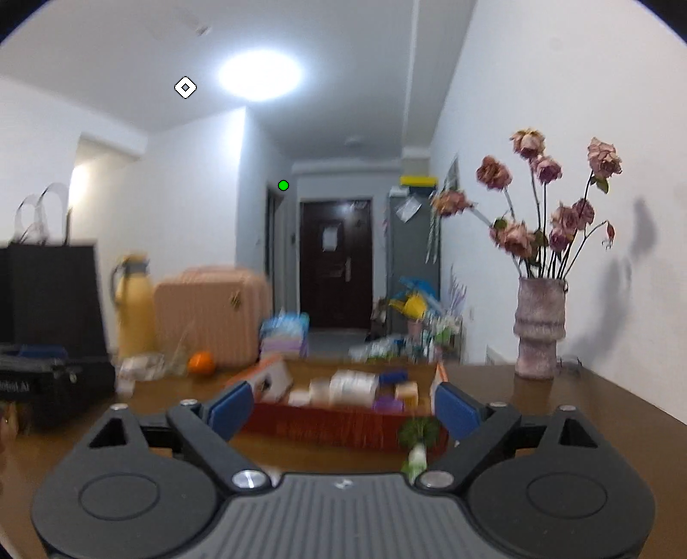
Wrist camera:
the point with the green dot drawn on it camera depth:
4.23 m
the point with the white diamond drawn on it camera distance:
2.08 m
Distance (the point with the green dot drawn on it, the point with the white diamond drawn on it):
2.24 m
